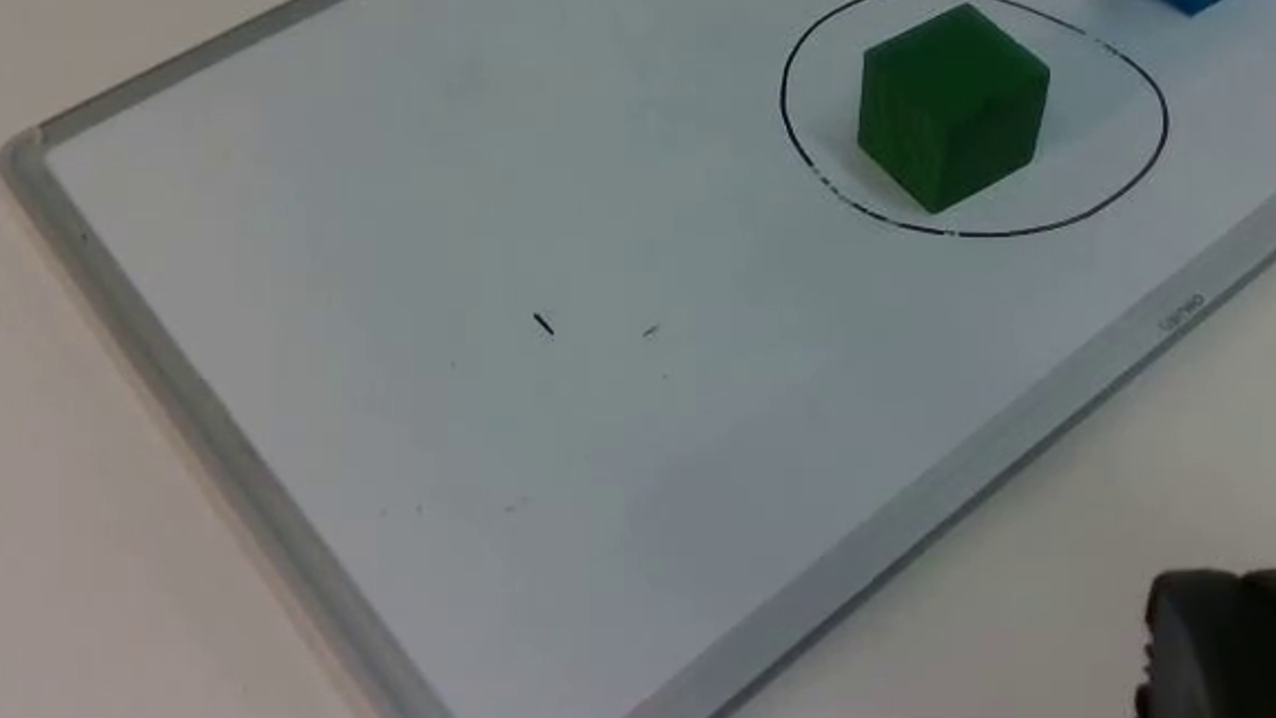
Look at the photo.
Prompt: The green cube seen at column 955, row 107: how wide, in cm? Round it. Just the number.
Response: 7

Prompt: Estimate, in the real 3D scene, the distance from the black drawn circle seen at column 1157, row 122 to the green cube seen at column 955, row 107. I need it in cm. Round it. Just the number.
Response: 11

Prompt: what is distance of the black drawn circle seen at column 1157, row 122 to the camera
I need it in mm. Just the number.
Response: 551

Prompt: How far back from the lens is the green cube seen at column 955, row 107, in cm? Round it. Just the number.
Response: 49

